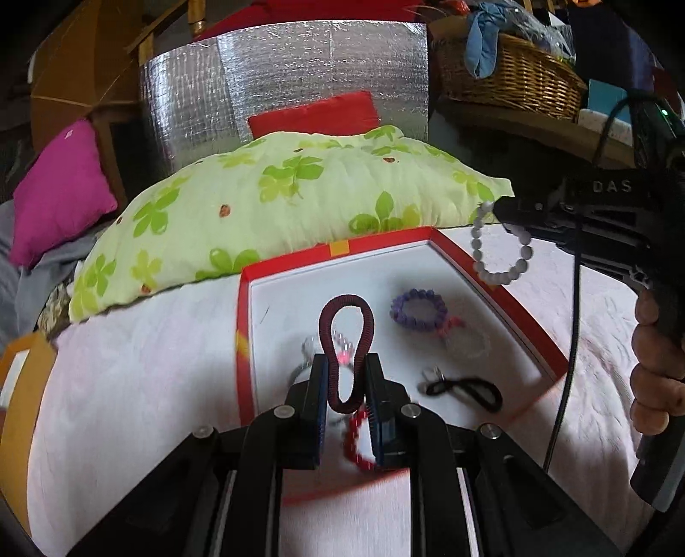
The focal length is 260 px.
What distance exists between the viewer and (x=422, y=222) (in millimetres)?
388

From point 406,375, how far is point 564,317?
0.773 feet

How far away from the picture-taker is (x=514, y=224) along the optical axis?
0.143 meters

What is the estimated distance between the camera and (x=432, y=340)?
0.765 ft

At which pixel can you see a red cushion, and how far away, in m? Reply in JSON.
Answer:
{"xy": [315, 114], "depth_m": 0.688}

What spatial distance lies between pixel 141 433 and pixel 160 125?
96.6 cm

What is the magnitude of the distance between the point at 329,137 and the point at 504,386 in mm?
619

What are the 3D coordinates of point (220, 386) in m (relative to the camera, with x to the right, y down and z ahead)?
(-0.113, 0.086, 0.215)

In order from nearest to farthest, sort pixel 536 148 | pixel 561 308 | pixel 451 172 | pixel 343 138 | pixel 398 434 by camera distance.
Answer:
1. pixel 398 434
2. pixel 561 308
3. pixel 451 172
4. pixel 343 138
5. pixel 536 148

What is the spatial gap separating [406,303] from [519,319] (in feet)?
0.408

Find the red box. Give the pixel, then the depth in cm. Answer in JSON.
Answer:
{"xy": [531, 324], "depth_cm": 20.7}

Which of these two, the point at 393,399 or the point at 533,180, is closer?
the point at 393,399

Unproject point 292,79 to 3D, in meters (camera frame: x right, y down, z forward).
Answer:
(-0.163, -0.708, 0.641)

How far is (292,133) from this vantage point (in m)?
0.524

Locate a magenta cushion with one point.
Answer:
(60, 193)

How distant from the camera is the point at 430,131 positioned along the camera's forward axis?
816 mm

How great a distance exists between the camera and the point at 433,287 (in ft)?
0.950

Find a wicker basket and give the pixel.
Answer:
(510, 77)

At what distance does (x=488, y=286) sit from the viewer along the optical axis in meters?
0.263

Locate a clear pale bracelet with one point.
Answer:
(469, 345)

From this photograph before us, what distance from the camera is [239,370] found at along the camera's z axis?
0.646ft

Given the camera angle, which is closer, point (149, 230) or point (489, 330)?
point (489, 330)

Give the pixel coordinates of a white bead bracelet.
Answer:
[501, 251]
